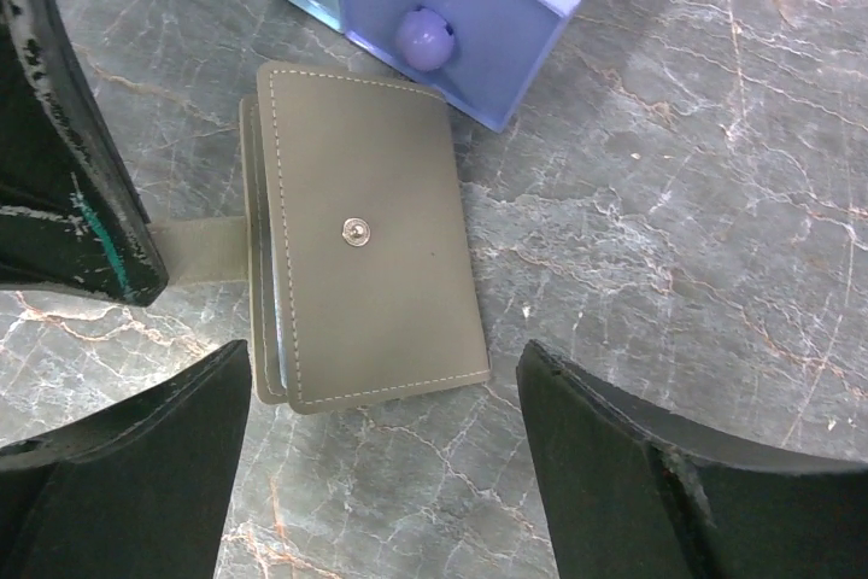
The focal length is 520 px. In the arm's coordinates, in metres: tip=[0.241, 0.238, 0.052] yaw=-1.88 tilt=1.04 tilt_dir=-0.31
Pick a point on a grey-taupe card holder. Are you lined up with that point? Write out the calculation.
Grey-taupe card holder: at (370, 290)
Going straight down, the gripper lands at: (385, 351)
Error right in the picture: about -0.005 m
Error up in the picture: about 0.018 m
Picture right, in the arm's axes = (cos(yaw), sin(yaw)) = (cos(-1.88), sin(-1.88)) = (-0.304, -0.953)
Picture up, in the arm's axes = (-sin(yaw), cos(yaw)) = (0.953, -0.304)
Move = error right * picture right + error up * picture up = -0.005 * (-0.304, -0.953) + 0.018 * (0.953, -0.304) = (0.019, -0.001) m
Target = tip + move = (0.241, 0.238) + (0.019, -0.001) = (0.260, 0.237) m
Length of the move = sqrt(0.019^2 + (-0.001)^2) = 0.019 m
Lined up (within 0.02 m)? 0.019 < 0.02, so yes
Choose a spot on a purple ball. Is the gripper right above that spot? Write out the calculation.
Purple ball: at (424, 36)
Going straight down, the gripper lands at: (385, 351)
Error right in the picture: about 0.013 m
Error up in the picture: about 0.098 m
Picture right, in the arm's axes = (cos(yaw), sin(yaw)) = (cos(-1.88), sin(-1.88)) = (-0.304, -0.953)
Picture up, in the arm's axes = (-sin(yaw), cos(yaw)) = (0.953, -0.304)
Move = error right * picture right + error up * picture up = 0.013 * (-0.304, -0.953) + 0.098 * (0.953, -0.304) = (0.089, -0.042) m
Target = tip + move = (0.241, 0.238) + (0.089, -0.042) = (0.330, 0.196) m
Length of the move = sqrt(0.089^2 + (-0.042)^2) = 0.098 m
Lined up (within 0.02 m)? 0.098 >= 0.02, so no
